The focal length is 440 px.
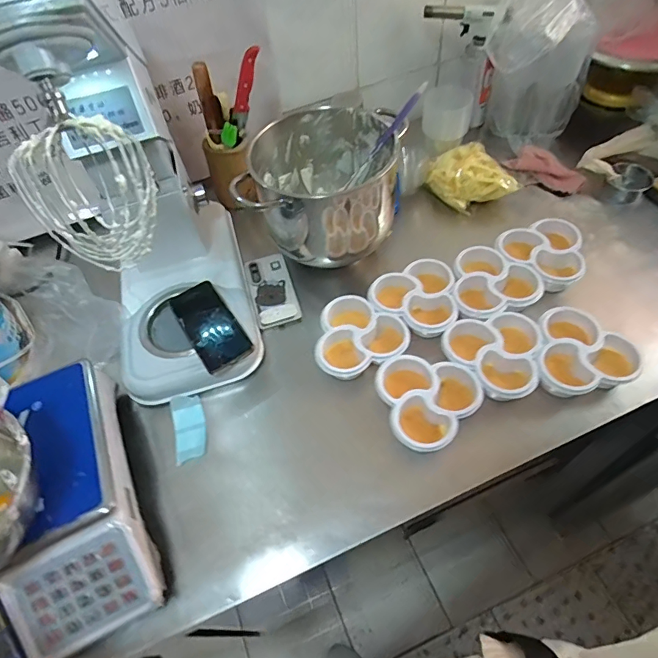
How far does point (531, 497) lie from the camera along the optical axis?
47.20 inches

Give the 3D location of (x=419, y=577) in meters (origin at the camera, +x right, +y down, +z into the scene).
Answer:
(0.241, 0.659, 1.182)

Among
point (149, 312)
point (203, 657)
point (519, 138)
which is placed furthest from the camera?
point (203, 657)

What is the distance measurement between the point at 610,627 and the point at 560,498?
0.992ft

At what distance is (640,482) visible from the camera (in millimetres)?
1076

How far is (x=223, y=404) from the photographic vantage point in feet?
2.23

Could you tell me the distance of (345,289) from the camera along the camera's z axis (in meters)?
0.88

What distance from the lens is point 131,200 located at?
549 millimetres

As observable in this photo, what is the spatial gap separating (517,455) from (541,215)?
501 millimetres

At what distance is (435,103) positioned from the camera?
2.914ft

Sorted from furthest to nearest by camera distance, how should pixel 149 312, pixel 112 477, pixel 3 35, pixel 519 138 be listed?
pixel 519 138
pixel 149 312
pixel 112 477
pixel 3 35

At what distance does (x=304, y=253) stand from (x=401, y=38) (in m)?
0.62

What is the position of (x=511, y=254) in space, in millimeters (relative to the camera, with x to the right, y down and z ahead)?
(311, -126, 756)

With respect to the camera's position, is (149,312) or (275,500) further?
(149,312)

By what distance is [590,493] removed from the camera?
114.1 centimetres

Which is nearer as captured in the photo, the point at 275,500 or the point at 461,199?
the point at 275,500

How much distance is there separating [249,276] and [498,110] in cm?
62.7

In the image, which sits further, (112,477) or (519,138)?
(519,138)

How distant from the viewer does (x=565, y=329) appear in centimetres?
68.2

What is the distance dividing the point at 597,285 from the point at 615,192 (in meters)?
0.22

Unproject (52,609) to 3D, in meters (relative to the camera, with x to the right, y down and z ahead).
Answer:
(-0.301, 0.305, 0.483)

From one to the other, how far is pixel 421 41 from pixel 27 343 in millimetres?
985

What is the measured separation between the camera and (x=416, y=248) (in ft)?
3.27
